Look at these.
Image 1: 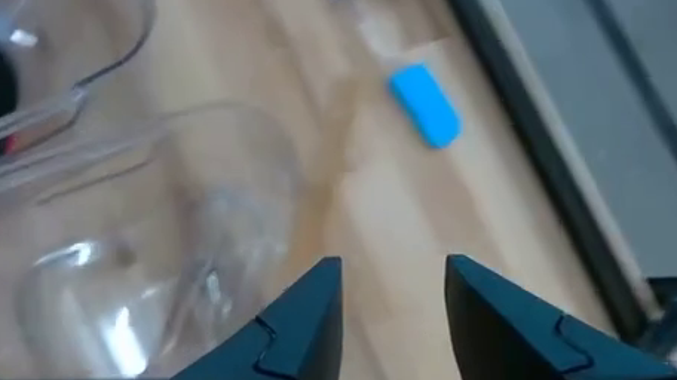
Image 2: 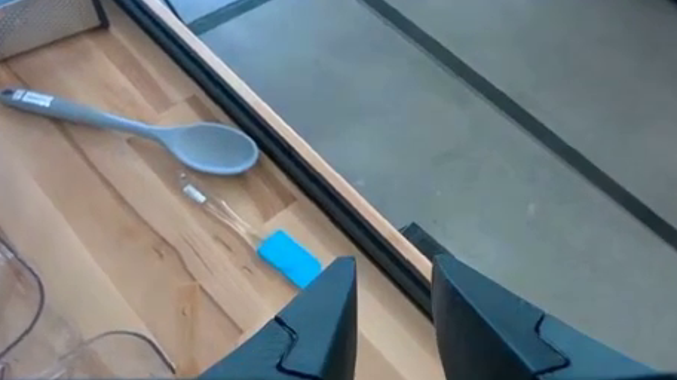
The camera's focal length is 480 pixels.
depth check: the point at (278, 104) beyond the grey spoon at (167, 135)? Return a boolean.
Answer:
true
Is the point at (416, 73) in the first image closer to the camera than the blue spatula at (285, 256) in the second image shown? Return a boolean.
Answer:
true
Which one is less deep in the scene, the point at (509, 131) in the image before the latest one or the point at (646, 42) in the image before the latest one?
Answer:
point at (509, 131) in the image before the latest one
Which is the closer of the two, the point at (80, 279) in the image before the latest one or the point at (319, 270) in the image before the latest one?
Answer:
point at (319, 270) in the image before the latest one
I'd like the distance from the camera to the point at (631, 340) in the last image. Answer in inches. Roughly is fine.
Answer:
52
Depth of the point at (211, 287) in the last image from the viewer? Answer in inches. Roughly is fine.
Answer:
17
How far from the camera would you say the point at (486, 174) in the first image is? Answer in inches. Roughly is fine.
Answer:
14
